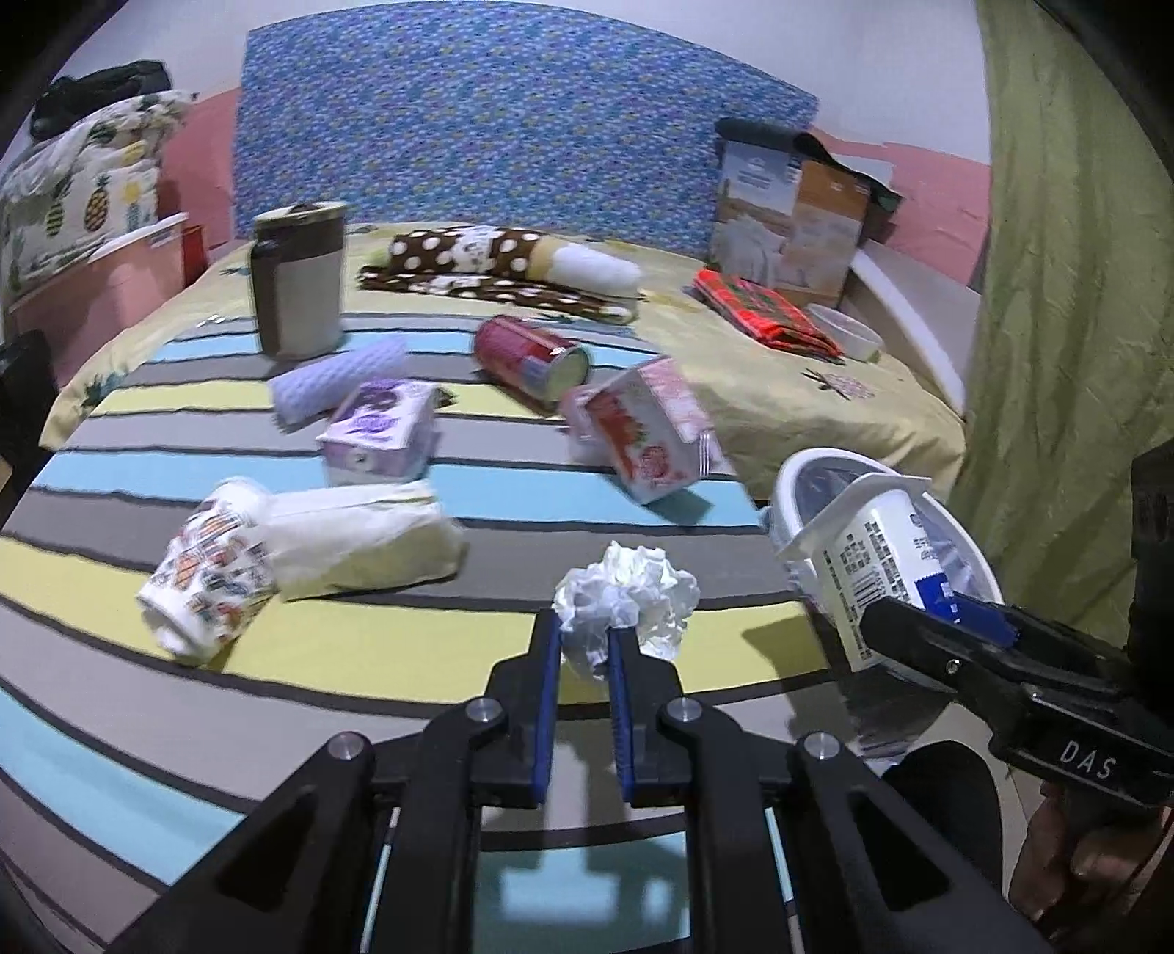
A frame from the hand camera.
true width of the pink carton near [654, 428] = 0.059 metres
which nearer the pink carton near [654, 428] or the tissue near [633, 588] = the tissue
